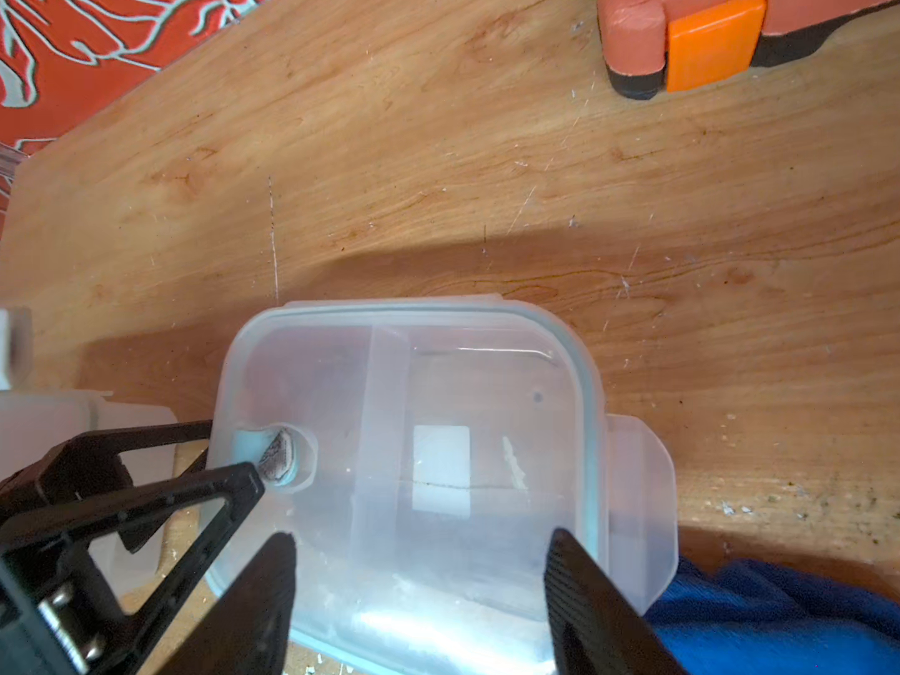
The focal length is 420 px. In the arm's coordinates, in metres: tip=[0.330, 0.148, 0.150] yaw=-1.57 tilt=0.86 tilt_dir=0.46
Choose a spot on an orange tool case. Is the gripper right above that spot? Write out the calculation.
Orange tool case: pixel (702, 14)
Going straight down, the gripper lands at: (547, 494)
Offset right in the picture ≈ 0.090 m
Offset up in the picture ≈ 0.191 m
Picture right, in the arm's axes = (cos(yaw), sin(yaw)) = (cos(-1.57), sin(-1.57)) = (0.001, -1.000)
Picture up, in the arm's axes = (-sin(yaw), cos(yaw)) = (1.000, 0.001)
Move = offset right × picture right + offset up × picture up = 0.090 × (0.001, -1.000) + 0.191 × (1.000, 0.001) = (0.191, -0.090) m
New position = tip + move = (0.330, 0.148) + (0.191, -0.090) = (0.521, 0.058) m
Length of the move = √(0.191² + (-0.090)²) = 0.211 m
Lined up (within 0.02 m)? 0.211 ≥ 0.02, so no
